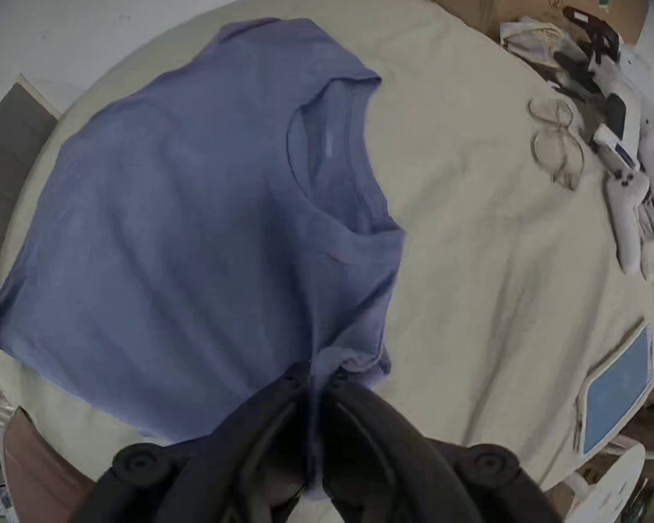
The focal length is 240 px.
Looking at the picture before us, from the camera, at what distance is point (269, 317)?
5.57 inches

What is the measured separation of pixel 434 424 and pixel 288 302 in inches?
4.56

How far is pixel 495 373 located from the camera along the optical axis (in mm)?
118

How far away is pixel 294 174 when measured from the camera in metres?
0.171

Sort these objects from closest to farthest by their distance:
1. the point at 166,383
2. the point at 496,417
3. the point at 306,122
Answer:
the point at 496,417 < the point at 166,383 < the point at 306,122

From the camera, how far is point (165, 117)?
7.72 inches

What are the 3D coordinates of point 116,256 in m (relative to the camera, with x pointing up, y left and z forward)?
(0.004, 0.179, 0.157)

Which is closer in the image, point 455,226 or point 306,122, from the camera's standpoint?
point 455,226

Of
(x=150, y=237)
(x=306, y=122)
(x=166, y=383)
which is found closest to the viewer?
(x=166, y=383)

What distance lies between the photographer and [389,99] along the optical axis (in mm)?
192

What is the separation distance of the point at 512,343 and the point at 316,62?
0.309m

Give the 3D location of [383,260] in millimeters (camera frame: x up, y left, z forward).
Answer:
(1, -34, 146)

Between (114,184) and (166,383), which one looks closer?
(166,383)

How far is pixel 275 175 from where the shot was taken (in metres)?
0.172

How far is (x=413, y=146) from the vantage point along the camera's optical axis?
0.567 ft

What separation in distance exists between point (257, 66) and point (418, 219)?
24.3 cm

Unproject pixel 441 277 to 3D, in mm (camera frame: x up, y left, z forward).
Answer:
(-10, -71, 141)

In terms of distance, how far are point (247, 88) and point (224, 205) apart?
14.1cm

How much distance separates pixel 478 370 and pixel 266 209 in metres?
0.174

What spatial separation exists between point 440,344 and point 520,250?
93mm

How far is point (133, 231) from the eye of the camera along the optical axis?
0.532 feet

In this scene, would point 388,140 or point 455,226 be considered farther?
point 388,140

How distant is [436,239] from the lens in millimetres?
149
